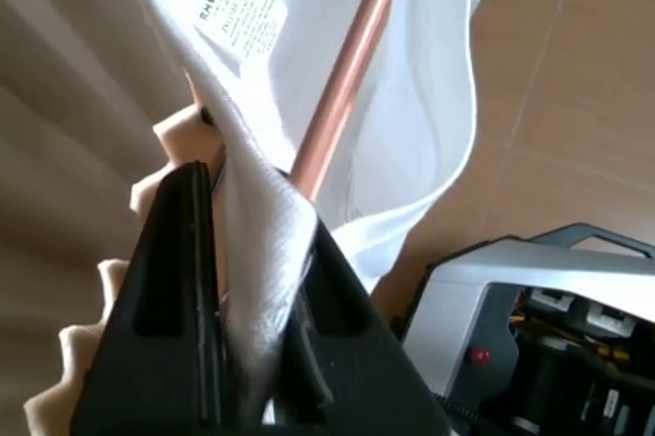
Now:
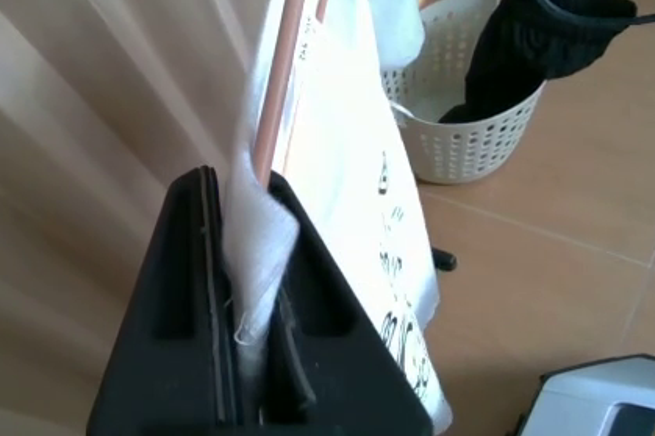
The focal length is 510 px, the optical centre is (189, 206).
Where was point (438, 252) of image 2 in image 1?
hidden
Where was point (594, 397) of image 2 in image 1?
[470, 280]
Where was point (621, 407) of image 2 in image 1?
[491, 286]
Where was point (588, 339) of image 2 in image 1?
[459, 219]
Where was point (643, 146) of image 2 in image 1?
[507, 28]
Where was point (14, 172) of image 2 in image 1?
out of view
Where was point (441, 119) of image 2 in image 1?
hidden
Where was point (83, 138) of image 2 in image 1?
out of view
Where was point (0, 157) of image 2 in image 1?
out of view
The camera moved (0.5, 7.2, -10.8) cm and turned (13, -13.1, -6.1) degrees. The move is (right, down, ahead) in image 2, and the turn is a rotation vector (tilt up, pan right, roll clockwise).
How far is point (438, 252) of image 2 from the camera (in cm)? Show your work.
Match in image 1: hidden, so can't triangulate
Depth by eye ≈ 128.7 cm
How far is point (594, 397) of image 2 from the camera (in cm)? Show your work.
Match in image 1: (470, 280)
Lens distortion: too large to triangulate
Depth by eye ≈ 83.8 cm
